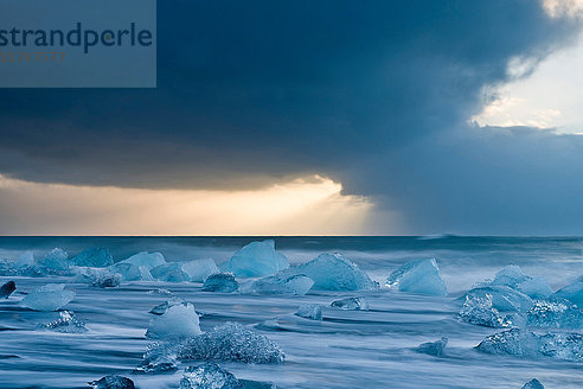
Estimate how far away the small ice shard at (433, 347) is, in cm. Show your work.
Endpoints: (415, 350), (448, 340)
True size: about 21.6 cm
Size in the image = sqrt((448 - 415)^2 + (350 - 340)^2) = 34 px
Focal length: about 620 px
Distance from the camera = focal length * true size / size in the image = 620 * 21.6 / 34 = 393.9 cm
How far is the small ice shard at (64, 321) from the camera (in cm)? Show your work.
Endpoints: (39, 327), (87, 329)
True size: about 32.7 cm
Size in the image = sqrt((87 - 39)^2 + (329 - 327)^2) = 48 px
Distance from the camera = focal length * true size / size in the image = 620 * 32.7 / 48 = 422.4 cm
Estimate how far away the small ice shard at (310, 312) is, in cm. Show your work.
Endpoints: (294, 313), (322, 316)
True size: about 24.5 cm
Size in the image = sqrt((322 - 294)^2 + (316 - 313)^2) = 28 px
Distance from the camera = focal length * true size / size in the image = 620 * 24.5 / 28 = 542.5 cm
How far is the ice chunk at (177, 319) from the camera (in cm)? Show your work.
Endpoints: (147, 329), (200, 323)
True size: about 34.7 cm
Size in the image = sqrt((200 - 147)^2 + (329 - 323)^2) = 53 px
Distance from the camera = focal length * true size / size in the image = 620 * 34.7 / 53 = 405.9 cm
